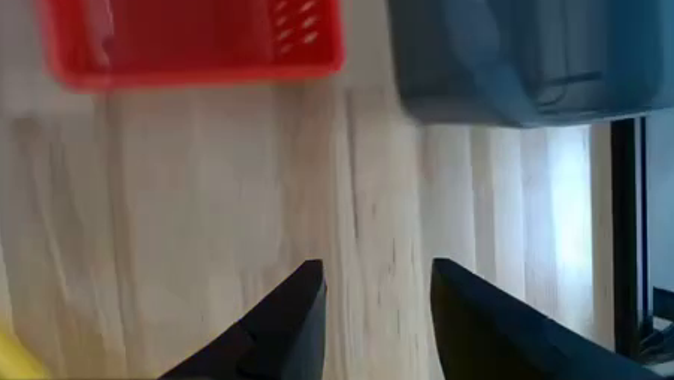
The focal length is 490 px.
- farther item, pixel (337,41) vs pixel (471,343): pixel (337,41)
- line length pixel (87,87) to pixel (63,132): 74 millimetres
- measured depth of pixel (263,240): 270 millimetres
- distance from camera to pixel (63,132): 226 millimetres
